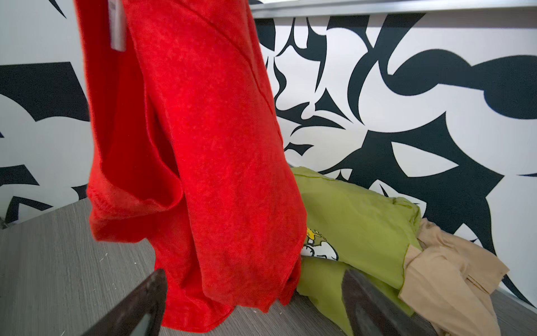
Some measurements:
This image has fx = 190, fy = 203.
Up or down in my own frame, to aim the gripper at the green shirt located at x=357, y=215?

down

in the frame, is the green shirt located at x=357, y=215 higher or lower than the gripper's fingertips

higher

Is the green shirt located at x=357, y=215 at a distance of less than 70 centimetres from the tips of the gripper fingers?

yep

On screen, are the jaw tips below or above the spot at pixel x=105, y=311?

above

